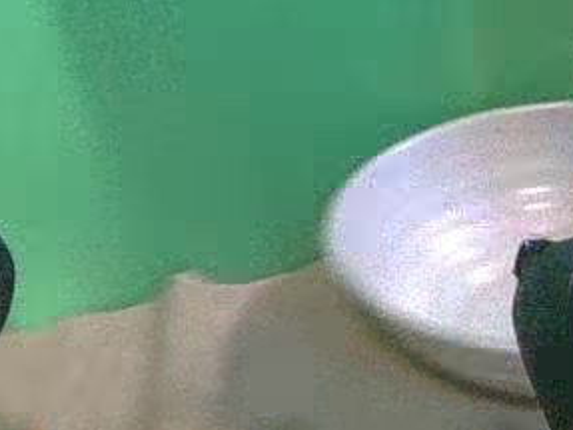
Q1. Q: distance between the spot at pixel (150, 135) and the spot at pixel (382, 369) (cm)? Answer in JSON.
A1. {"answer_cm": 14.8}

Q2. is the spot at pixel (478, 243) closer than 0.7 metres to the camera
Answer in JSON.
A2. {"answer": true}

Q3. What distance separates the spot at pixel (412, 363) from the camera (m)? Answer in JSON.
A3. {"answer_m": 0.332}

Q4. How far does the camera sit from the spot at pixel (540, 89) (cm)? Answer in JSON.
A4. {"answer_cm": 38.5}

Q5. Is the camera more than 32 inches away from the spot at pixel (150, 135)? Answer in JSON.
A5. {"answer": false}

